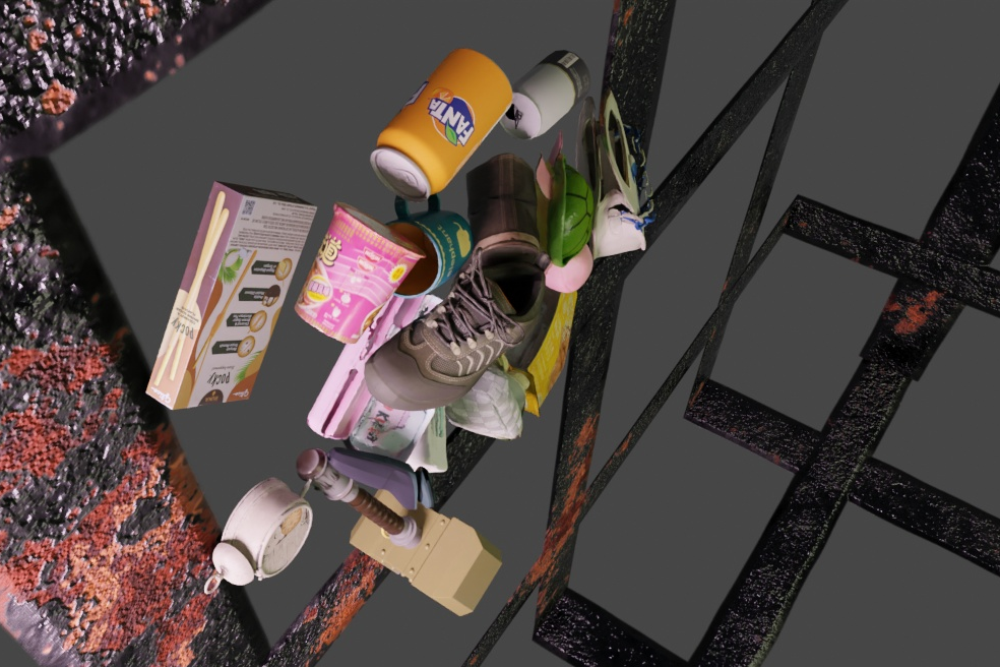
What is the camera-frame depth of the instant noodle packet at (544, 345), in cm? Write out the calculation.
Opposite edges: (577, 296), (521, 404)
Actual size across the line of sight ≈ 19.1 cm
Size in the image = √((577 - 521)² + (404 - 296)²) = 122 px
Focal length ≈ 930 px
Depth = focal length · actual size / size in the image = 930 · 19.1 / 122 = 145.6 cm
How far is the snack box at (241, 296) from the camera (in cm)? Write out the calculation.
Opposite edges: (264, 189), (191, 408)
Actual size across the line of sight ≈ 19.4 cm
Size in the image = √((264 - 191)² + (408 - 189)²) = 231 px
Depth = focal length · actual size / size in the image = 930 · 19.4 / 231 = 78.1 cm
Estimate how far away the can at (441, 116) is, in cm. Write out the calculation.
Opposite edges: (495, 63), (388, 188)
Actual size across the line of sight ≈ 15.8 cm
Size in the image = √((495 - 388)² + (188 - 63)²) = 165 px
Depth = focal length · actual size / size in the image = 930 · 15.8 / 165 = 89.1 cm
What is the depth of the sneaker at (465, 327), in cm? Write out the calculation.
Opposite edges: (538, 253), (388, 406)
Actual size across the line of sight ≈ 22.2 cm
Size in the image = √((538 - 388)² + (406 - 253)²) = 214 px
Depth = focal length · actual size / size in the image = 930 · 22.2 / 214 = 96.5 cm
